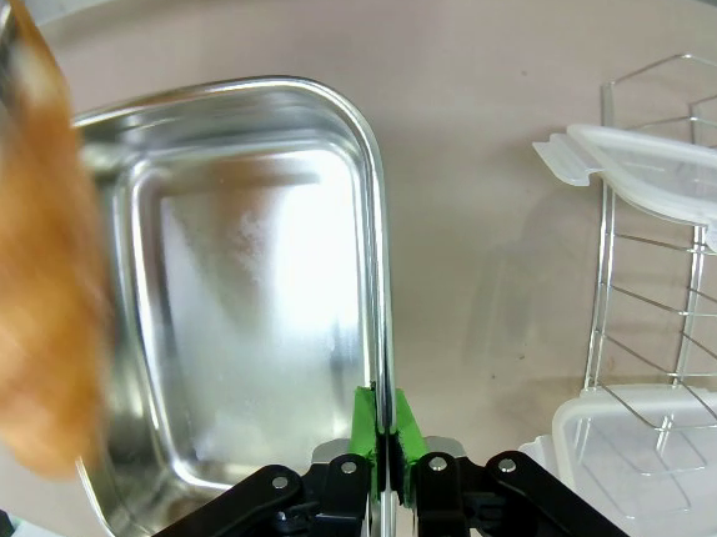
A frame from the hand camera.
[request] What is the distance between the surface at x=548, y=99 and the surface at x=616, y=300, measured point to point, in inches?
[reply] It comes to 6.3 in.
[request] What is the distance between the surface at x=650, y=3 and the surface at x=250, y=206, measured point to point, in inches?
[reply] It comes to 14.1 in.
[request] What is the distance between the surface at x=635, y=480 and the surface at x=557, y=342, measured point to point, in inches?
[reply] It comes to 6.7 in.
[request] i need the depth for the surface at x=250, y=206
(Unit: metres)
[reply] That's 0.305 m.
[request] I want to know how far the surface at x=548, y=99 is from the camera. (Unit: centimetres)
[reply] About 29.2 cm.
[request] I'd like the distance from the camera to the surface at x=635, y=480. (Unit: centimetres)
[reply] It's about 32.8 cm away.
